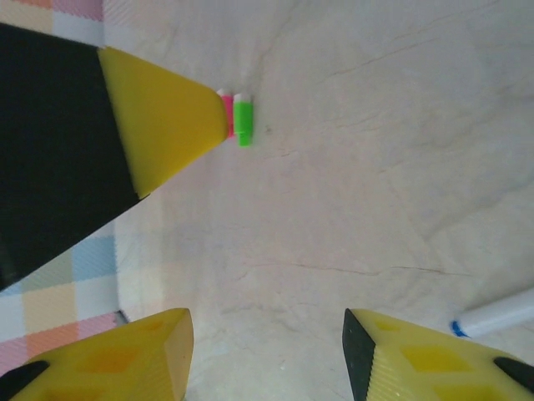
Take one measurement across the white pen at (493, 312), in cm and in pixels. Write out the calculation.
Actual size ≈ 1.1 cm
Endpoints: (490, 303), (499, 329)
Size in pixels = √((499 - 490)² + (329 - 303)²) = 28 px
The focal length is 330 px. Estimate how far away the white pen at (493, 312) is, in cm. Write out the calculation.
Distance = focal length · actual size / size in pixels = 330 · 1.1 / 28 = 13.0 cm
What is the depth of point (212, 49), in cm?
30.7
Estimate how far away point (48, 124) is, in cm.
6.7
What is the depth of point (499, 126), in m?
0.134
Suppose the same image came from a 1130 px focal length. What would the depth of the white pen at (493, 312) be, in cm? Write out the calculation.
Distance = focal length · actual size / size in pixels = 1130 · 1.1 / 28 = 44.4 cm
